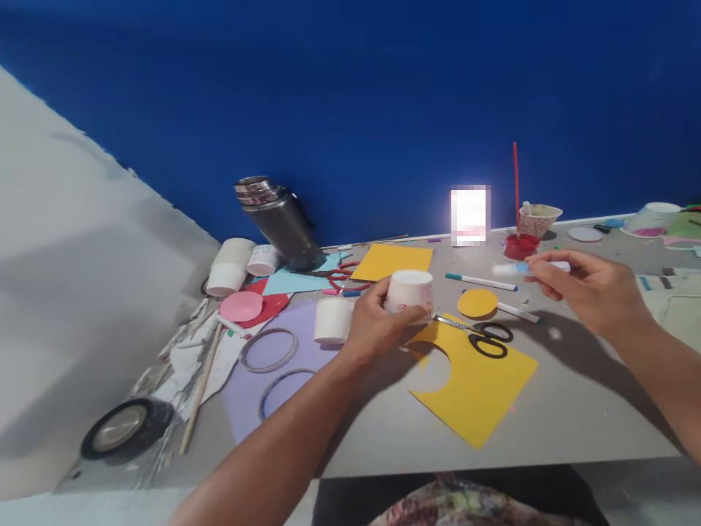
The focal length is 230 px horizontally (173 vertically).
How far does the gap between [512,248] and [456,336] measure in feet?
0.884

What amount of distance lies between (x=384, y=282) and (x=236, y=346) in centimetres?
29.3

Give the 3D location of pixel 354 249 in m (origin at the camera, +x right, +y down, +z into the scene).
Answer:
(0.013, -0.044, 0.574)

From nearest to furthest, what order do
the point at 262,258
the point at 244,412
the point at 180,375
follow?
the point at 244,412
the point at 180,375
the point at 262,258

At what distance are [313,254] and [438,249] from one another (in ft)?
0.925

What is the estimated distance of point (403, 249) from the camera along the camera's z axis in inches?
20.68

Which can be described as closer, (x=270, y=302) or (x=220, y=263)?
(x=270, y=302)

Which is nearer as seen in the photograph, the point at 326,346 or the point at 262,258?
the point at 326,346

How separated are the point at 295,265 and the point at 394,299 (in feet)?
1.072

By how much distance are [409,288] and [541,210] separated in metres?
0.416

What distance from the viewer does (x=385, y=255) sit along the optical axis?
20.39 inches

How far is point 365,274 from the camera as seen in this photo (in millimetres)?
468

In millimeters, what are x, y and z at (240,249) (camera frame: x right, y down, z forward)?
(-235, -40, 572)

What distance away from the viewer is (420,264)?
470 mm

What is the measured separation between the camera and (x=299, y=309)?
1.471 feet

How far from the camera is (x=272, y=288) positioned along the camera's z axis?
518 mm

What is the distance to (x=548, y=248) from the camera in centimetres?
41.3

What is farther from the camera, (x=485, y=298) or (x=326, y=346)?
(x=326, y=346)

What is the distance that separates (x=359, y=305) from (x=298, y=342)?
174mm

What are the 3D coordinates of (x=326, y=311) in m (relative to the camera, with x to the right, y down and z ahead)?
(-0.035, 0.100, 0.375)

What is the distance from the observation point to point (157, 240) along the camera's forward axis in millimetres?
502

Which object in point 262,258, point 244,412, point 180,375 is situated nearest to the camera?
point 244,412

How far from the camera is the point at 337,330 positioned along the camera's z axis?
13.81 inches
